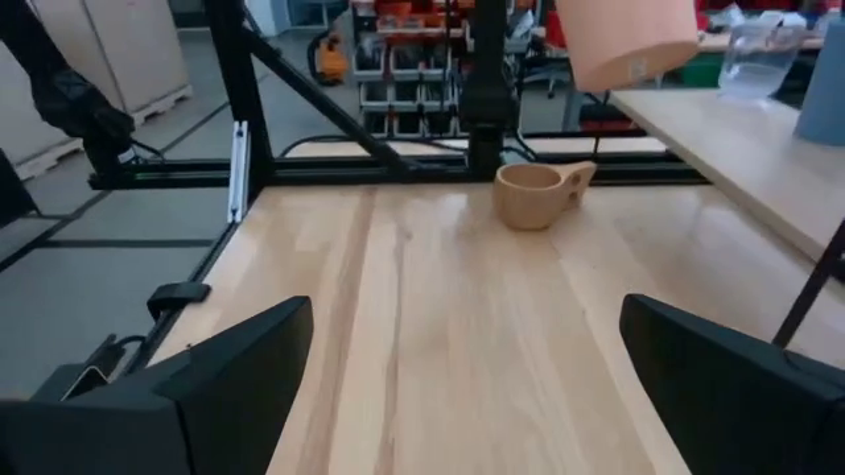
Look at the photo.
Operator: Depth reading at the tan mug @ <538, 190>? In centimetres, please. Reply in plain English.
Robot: From the look of it, the tan mug @ <538, 190> is 53.1 centimeters from the camera.
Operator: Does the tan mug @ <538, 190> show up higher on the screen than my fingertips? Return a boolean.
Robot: True.
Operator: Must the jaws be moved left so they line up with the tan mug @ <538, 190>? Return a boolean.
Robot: false
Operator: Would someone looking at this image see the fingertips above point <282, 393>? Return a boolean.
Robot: True.
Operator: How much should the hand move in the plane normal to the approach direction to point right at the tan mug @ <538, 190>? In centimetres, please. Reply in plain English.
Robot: To line the gripper up with the tan mug @ <538, 190> in its own frame, it should move 13.0 centimeters to the right and 7.3 centimeters down.
